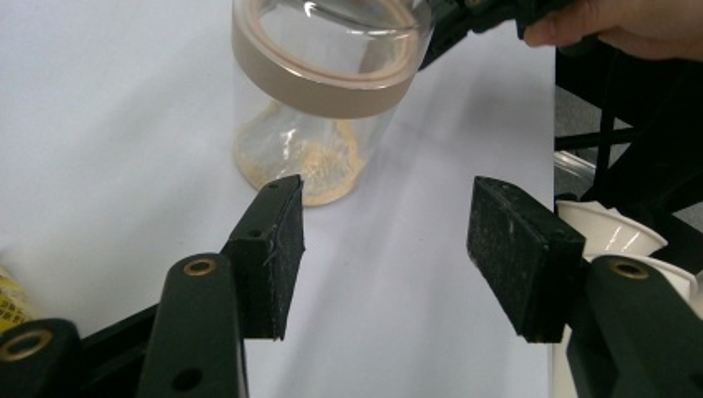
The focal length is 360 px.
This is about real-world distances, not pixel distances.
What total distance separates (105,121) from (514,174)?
26.7 cm

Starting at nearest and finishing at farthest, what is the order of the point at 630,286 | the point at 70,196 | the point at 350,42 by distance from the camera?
the point at 630,286 < the point at 350,42 < the point at 70,196

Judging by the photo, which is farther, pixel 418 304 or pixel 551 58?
pixel 551 58

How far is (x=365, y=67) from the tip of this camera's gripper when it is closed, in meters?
0.066

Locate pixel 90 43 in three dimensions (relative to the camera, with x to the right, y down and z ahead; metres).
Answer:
(-0.163, -0.097, 0.222)

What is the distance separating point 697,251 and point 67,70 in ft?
1.463

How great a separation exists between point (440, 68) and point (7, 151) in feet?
0.941

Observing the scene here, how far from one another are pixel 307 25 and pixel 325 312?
130 mm

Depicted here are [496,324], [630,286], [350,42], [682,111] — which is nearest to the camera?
[630,286]

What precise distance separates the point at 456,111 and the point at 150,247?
22.8 centimetres

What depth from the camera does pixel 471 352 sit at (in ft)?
0.622

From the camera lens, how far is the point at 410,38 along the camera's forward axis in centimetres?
15.6

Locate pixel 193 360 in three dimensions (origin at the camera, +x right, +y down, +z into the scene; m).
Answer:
(-0.022, 0.022, 0.049)

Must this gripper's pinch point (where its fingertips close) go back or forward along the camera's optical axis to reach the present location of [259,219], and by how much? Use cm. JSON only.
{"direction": "back", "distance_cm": 3.1}

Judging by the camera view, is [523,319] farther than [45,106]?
No

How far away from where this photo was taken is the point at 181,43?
0.242 metres

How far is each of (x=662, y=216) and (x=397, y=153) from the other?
0.235 m

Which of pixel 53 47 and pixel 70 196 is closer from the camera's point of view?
pixel 70 196

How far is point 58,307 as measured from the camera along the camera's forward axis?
15.1 cm

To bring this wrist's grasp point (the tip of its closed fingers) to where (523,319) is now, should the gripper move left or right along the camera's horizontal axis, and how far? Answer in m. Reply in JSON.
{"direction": "right", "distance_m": 0.028}

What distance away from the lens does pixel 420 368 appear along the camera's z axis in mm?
178

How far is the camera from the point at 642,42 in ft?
0.706

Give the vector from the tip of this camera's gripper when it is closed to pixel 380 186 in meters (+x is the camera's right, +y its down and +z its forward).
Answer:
(0.008, -0.010, 0.115)

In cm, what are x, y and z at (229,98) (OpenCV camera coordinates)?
(-7.8, -6.5, 23.0)

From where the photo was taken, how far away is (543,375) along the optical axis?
0.194 metres

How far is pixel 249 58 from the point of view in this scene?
147 mm

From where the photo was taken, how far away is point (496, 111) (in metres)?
0.294
